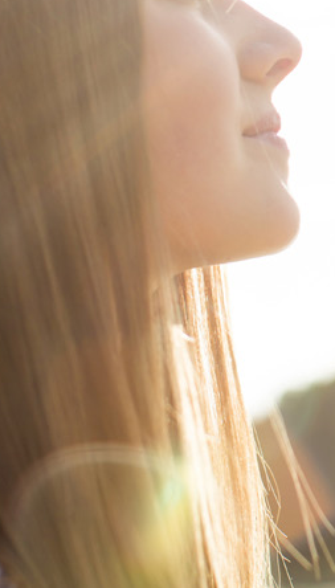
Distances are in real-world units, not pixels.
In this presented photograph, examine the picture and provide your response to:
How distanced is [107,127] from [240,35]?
36cm

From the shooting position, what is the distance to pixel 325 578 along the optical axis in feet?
195

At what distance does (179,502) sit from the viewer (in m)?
1.51

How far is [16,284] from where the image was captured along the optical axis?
145 cm

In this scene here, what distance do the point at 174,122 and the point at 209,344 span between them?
0.70 meters

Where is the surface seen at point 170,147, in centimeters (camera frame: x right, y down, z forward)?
(0, -21, 169)

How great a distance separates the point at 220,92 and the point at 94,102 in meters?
0.24

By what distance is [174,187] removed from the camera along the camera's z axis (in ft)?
5.60

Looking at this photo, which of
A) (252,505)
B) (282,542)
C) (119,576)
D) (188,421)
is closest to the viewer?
(119,576)

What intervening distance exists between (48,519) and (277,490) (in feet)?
5.11

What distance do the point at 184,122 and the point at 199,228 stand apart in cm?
16

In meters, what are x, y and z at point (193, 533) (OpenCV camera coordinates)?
(0.03, 0.30, 1.53)

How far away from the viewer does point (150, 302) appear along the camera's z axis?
156cm

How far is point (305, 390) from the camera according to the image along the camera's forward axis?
72.8 meters

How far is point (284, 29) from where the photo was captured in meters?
1.88

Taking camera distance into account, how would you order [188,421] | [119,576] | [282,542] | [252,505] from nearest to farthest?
[119,576] → [188,421] → [252,505] → [282,542]

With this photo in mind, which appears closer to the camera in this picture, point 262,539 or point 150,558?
point 150,558

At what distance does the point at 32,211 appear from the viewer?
149 centimetres

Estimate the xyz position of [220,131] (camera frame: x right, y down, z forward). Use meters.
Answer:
(0.08, -0.23, 1.74)

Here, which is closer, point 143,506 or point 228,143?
point 143,506

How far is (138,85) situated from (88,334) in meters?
0.37

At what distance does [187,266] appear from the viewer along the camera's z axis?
1.85 meters

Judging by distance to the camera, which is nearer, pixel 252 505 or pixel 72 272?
pixel 72 272
